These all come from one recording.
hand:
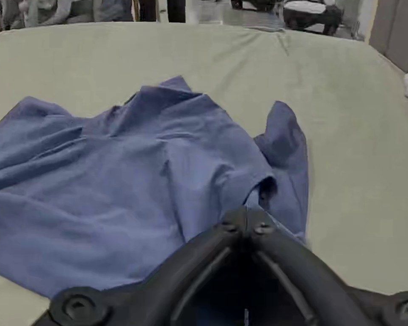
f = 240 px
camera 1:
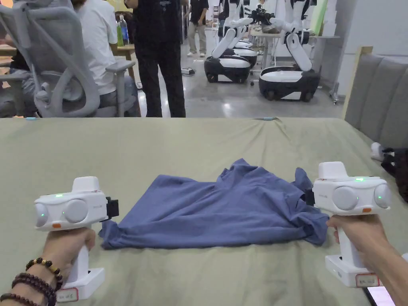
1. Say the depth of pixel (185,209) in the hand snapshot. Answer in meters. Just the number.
0.251
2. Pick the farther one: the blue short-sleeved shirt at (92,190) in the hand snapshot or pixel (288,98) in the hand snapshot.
pixel (288,98) in the hand snapshot
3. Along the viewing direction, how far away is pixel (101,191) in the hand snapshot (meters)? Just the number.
0.286
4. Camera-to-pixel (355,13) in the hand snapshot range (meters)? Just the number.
2.129
